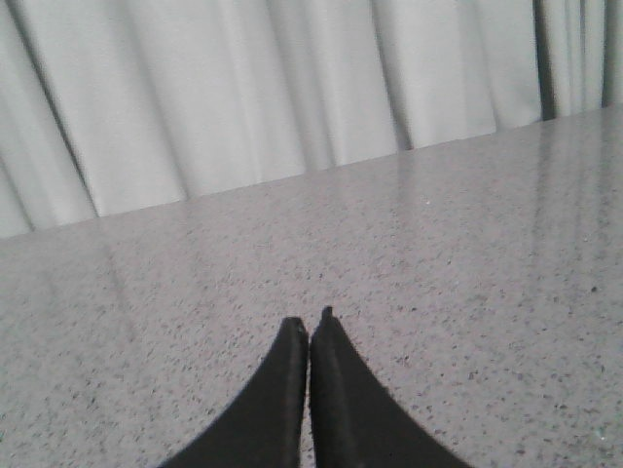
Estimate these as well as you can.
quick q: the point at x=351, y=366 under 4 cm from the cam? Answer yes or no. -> no
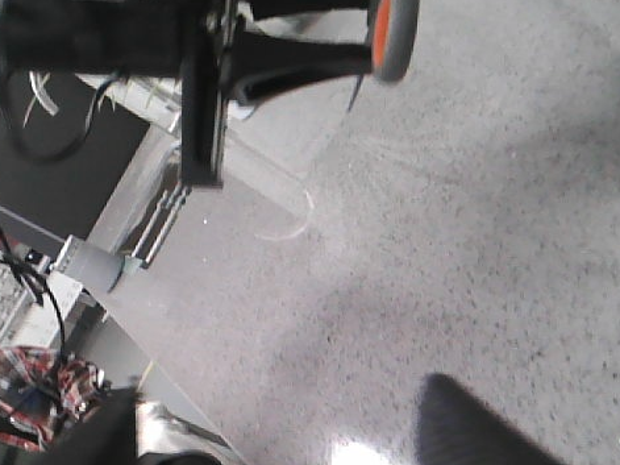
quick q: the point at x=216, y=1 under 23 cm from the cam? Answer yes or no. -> no
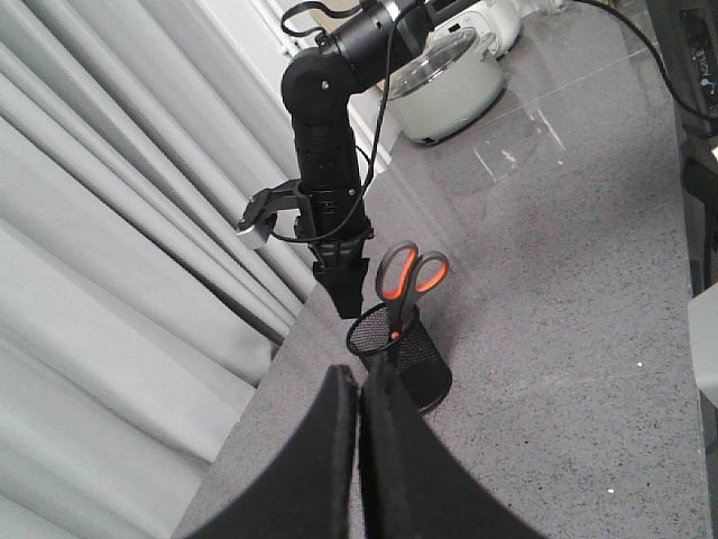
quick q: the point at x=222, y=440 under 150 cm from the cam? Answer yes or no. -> yes
